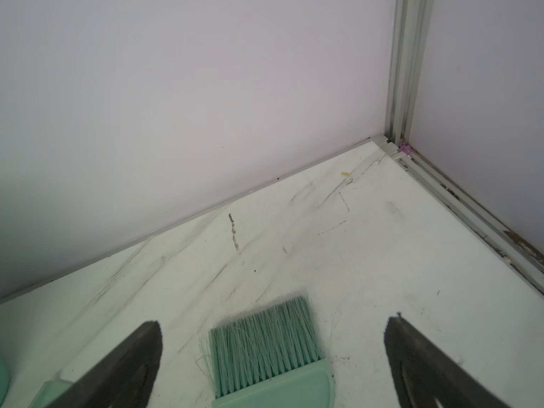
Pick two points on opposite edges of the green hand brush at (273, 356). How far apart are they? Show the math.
Real size ≈ 12.1 cm
Endpoints: (211, 360), (322, 354)
Size in the image = √((322 − 211)² + (360 − 354)²) = 111 px
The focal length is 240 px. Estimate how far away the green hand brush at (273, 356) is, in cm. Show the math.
Distance from the camera = focal length × real size ÷ size in the image = 240 × 12.1 ÷ 111 = 26.2 cm
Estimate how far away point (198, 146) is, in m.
0.367
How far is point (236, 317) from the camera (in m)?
0.293
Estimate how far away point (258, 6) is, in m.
0.280
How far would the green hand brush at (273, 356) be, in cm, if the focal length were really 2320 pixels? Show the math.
Distance from the camera = focal length × real size ÷ size in the image = 2320 × 12.1 ÷ 111 = 252.9 cm
